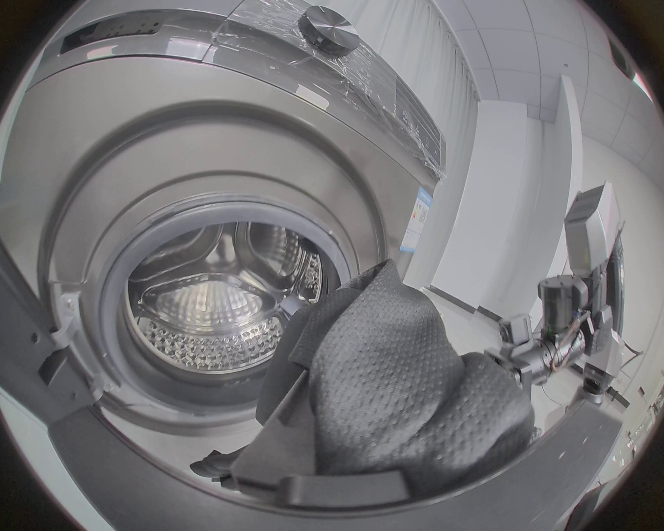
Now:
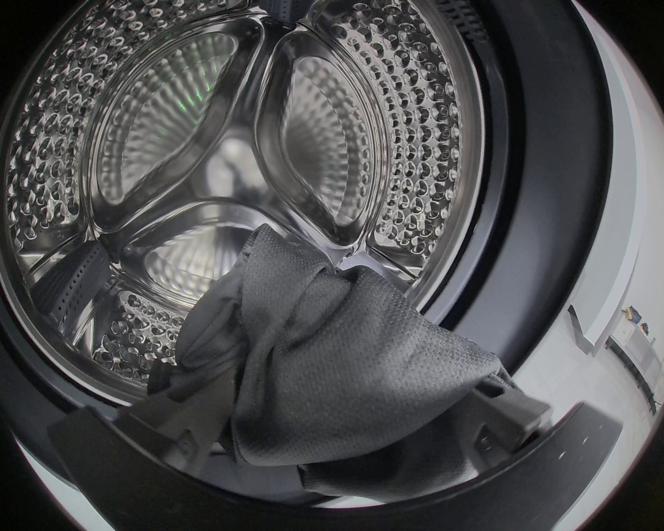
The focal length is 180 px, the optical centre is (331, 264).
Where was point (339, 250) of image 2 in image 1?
[281, 292]
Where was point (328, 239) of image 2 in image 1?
[272, 287]
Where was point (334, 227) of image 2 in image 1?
[277, 279]
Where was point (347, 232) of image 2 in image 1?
[284, 283]
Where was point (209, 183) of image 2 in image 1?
[206, 260]
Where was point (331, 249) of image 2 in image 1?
[276, 292]
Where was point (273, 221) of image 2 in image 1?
[241, 279]
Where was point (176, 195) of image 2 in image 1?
[185, 265]
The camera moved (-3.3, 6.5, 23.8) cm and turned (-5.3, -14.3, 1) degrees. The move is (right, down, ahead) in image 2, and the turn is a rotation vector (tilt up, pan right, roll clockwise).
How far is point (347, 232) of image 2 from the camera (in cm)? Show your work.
In image 1: (284, 283)
Lens distortion: small
With the camera's turn undone = (284, 283) rotated by (5.3, 14.3, -1) degrees = (330, 266)
Parallax in y = 266 - 232 = 34 px
Pixels from centre = 266 - 264 = 2 px
Depth = (focal length * move down - pixels from centre * move ahead) / parallax = (180 * 6.5 - 2 * 23.8) / 34 = (1170 - 47.6) / 34 = 1122.4 / 34 = 33.0 cm
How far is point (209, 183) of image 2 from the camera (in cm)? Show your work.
In image 1: (206, 260)
Lens distortion: too large to triangulate
Depth by eye ~ 20.2 cm
